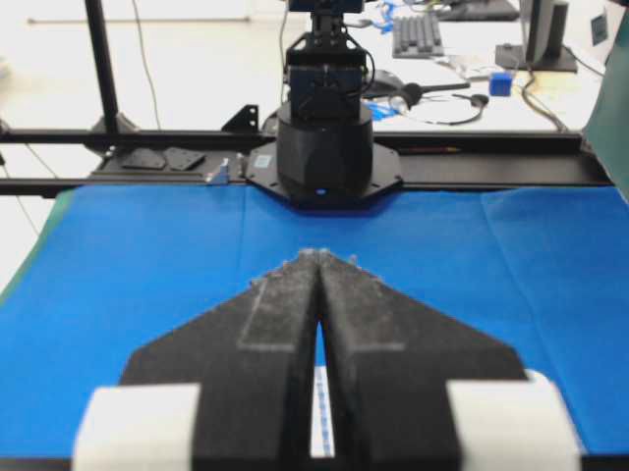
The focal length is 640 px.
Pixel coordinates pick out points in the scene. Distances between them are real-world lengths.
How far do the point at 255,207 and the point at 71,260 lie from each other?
0.20 m

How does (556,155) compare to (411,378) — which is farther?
(556,155)

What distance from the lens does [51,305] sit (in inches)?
22.74

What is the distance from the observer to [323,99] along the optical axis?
657mm

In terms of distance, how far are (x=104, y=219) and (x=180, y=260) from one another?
4.77 inches

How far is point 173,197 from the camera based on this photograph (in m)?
0.74

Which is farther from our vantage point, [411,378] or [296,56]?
[296,56]

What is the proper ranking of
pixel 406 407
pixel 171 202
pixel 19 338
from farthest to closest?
pixel 171 202
pixel 19 338
pixel 406 407

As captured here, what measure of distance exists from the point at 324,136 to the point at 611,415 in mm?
373

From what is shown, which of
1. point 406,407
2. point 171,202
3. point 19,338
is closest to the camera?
point 406,407

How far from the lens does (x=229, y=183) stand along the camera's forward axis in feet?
2.52

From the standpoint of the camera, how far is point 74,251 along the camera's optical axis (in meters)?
0.65

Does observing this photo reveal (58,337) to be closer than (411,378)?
No

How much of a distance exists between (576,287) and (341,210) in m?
0.25

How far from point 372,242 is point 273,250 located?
0.330 ft

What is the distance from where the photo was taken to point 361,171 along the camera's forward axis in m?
0.71

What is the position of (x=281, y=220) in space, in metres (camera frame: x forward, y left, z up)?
(0.681, 0.030, 0.026)

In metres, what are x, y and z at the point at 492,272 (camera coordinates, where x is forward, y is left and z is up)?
(0.607, -0.173, -0.026)

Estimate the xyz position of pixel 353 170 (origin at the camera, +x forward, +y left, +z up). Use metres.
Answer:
(0.697, -0.047, 0.081)

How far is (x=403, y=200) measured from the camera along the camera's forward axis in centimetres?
72.1

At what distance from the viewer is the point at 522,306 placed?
0.56 m

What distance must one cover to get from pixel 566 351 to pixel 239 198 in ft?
1.28

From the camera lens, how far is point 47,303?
22.84 inches
